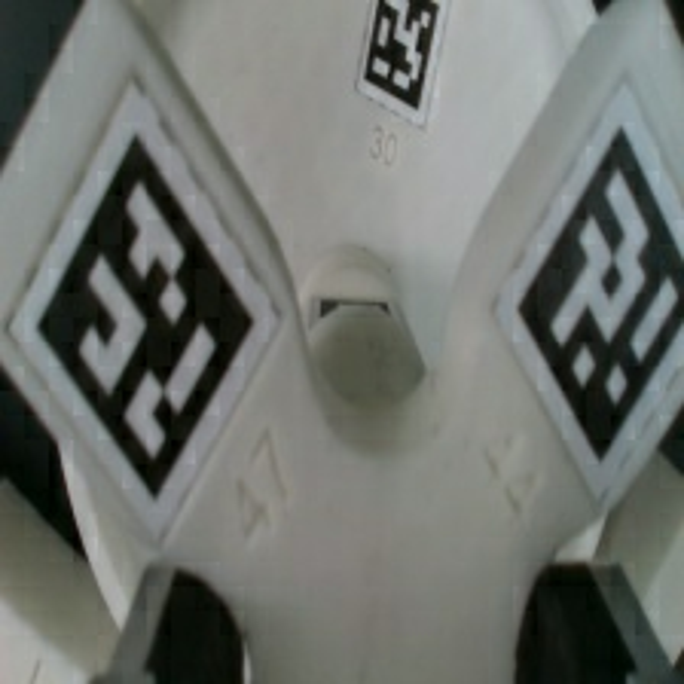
> Estimate how far from the lens point (203, 538) is. (in m)
0.061 metres
> Estimate the camera's range to point (627, 306). (in m)
0.058 metres
> So how far away from us is point (535, 90) in this picture? (in m)
0.168 metres
